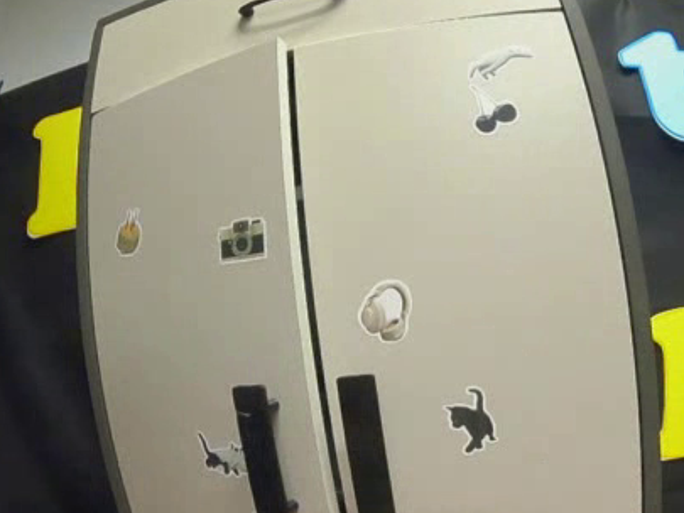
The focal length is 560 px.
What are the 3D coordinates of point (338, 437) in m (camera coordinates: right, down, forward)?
(-0.006, 0.169, 0.421)

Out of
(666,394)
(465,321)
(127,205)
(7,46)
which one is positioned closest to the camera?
(465,321)

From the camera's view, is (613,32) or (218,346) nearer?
(218,346)

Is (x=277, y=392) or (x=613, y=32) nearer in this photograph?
(x=277, y=392)

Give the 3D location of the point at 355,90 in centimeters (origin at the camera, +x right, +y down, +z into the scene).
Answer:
(0.9, -17.1, 46.8)

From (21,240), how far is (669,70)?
141.6cm

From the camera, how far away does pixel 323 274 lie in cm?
44.5

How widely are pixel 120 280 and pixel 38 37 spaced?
4.285ft

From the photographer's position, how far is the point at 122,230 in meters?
0.51

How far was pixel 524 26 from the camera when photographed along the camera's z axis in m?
0.44

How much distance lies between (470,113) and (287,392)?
305mm

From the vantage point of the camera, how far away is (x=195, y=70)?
50.5 cm

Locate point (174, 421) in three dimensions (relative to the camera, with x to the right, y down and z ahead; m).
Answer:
(-0.158, 0.167, 0.461)

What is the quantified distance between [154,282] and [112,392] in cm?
13.6

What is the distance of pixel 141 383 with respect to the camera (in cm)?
48.0

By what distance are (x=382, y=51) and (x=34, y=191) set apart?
3.077ft

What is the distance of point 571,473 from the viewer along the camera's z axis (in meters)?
0.37

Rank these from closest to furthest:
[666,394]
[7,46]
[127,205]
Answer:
[127,205], [666,394], [7,46]

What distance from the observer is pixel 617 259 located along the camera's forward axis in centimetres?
39.2

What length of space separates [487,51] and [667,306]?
0.69 meters

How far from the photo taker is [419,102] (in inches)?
17.76

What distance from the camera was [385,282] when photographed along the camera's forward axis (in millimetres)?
432
